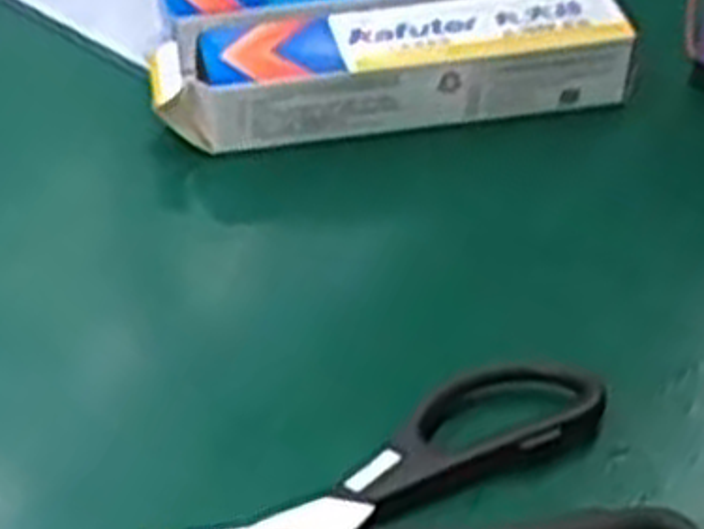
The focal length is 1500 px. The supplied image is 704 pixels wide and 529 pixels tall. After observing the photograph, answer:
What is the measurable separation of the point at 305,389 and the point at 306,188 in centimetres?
10.5

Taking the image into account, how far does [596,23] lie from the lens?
24.38 inches

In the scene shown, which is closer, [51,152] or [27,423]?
[27,423]

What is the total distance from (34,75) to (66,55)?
0.062ft

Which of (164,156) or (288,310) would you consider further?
(164,156)

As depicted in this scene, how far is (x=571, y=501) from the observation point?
0.46 m

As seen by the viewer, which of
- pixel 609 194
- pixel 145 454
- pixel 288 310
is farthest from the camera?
pixel 609 194

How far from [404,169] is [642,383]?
0.14 metres

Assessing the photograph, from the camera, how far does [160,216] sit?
1.889 feet

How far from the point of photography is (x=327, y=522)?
1.465 ft

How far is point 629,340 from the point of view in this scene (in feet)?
1.71

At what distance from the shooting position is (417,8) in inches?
24.71

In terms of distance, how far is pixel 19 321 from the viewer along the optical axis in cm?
52.9

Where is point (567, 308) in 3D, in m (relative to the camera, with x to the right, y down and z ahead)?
(0.076, 0.015, 0.538)

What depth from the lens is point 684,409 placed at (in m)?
0.49

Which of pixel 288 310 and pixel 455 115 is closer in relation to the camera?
pixel 288 310

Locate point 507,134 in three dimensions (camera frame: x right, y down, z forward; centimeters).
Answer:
(6.4, -5.4, 62.4)

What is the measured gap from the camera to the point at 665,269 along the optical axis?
1.825 feet

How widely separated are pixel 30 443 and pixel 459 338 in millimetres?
153

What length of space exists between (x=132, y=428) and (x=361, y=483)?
81mm

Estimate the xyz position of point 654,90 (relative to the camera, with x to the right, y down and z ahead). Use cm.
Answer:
(12.5, -7.3, 63.6)

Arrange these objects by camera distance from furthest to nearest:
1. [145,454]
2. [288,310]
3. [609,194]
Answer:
[609,194] → [288,310] → [145,454]

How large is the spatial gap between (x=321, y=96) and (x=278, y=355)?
12.7 centimetres
